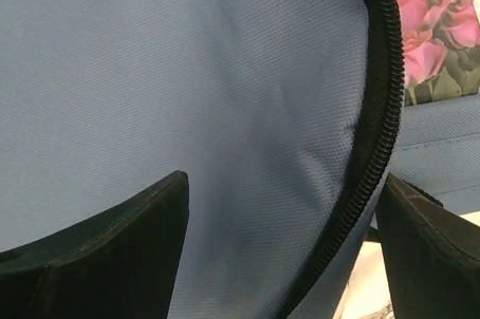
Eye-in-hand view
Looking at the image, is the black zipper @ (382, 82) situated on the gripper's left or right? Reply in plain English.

To grasp the black zipper @ (382, 82), the jaws have to slide right.

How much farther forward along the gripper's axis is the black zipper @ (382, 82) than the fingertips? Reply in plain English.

In the gripper's forward direction, the gap from the tips to the black zipper @ (382, 82) measures 1.1 cm.

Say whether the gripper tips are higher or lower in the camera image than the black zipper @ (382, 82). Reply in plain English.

The gripper tips are lower in the camera image.

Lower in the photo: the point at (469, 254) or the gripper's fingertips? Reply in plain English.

The point at (469, 254) is lower in the photo.

